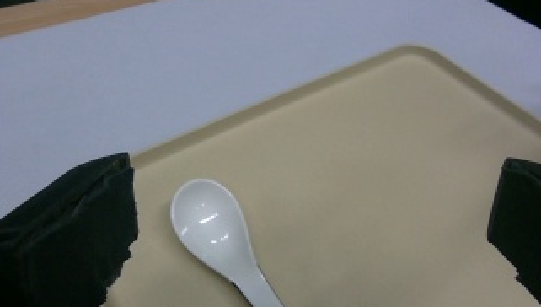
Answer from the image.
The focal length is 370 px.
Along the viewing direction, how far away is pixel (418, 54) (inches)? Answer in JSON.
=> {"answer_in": 15.5}
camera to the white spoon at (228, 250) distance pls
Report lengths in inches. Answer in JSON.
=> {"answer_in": 9.0}
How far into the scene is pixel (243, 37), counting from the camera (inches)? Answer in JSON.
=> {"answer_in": 15.6}
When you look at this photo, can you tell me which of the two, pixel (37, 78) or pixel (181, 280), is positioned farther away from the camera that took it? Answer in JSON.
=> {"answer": "pixel (37, 78)"}
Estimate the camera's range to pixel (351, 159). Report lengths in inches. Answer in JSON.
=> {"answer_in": 11.6}
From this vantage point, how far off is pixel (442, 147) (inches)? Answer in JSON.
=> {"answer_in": 12.3}
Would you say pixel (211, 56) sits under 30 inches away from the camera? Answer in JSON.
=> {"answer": true}
